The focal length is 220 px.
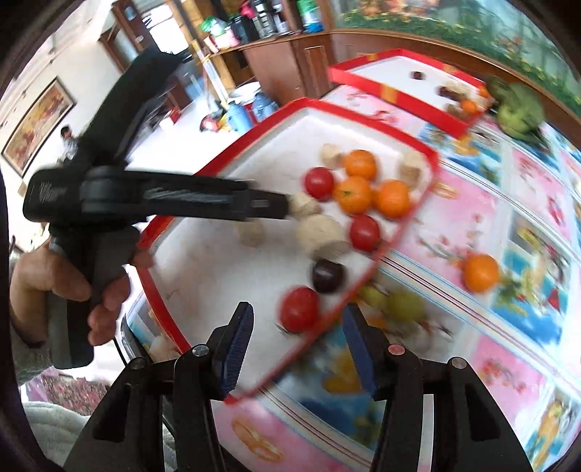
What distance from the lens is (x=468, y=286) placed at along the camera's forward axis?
0.136 m

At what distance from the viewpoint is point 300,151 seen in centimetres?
24.6

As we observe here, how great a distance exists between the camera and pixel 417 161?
0.560ft

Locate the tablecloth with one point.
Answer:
[508,363]

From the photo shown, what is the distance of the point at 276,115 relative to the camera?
0.828ft

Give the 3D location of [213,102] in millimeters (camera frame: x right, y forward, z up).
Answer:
(-810, 1720, 1438)

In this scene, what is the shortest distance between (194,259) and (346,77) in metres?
0.370

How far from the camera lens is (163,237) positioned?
231 mm

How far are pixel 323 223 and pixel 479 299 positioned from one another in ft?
0.499

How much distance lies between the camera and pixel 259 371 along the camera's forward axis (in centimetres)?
15.8

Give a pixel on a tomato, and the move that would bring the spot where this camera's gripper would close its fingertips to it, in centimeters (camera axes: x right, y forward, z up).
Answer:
(299, 308), offset (0.1, 2.1, -0.3)

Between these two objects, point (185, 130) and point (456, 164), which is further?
point (185, 130)

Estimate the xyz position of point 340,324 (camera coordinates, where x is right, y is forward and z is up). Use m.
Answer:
(0.034, 0.165, -0.058)

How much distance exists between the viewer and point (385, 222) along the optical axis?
18.8 centimetres

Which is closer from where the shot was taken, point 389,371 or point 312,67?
point 389,371

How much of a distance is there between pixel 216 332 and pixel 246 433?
0.124 m

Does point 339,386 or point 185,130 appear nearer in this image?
point 339,386

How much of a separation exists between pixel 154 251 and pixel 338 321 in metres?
0.218

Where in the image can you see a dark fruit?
(328, 276)

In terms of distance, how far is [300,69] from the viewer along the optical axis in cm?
105.7
